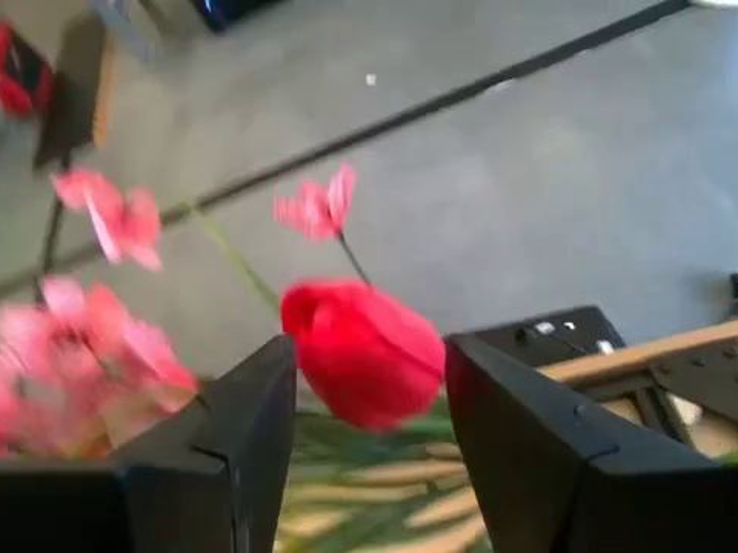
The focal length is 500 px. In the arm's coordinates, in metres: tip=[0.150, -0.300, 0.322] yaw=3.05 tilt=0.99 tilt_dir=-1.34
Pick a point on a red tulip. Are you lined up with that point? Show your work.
Red tulip: pixel (363, 351)
Spot straight below the gripper: (387, 372)
Error right in the image ≈ -0.004 m
Error up in the image ≈ 0.005 m
Image right, in the arm's axes = (cos(yaw), sin(yaw)) = (cos(3.05), sin(3.05)) = (-0.996, 0.091)
Image up, in the arm's axes = (-sin(yaw), cos(yaw)) = (-0.091, -0.996)
Move = error right × image right + error up × image up = -0.004 × (-0.996, 0.091) + 0.005 × (-0.091, -0.996) = (0.004, -0.005) m
New position = tip + move = (0.150, -0.300) + (0.004, -0.005) = (0.154, -0.305) m
Length of the move = √(0.004² + (-0.005)²) = 0.006 m
Lined up (within 0.02 m)? 0.006 < 0.02, so yes
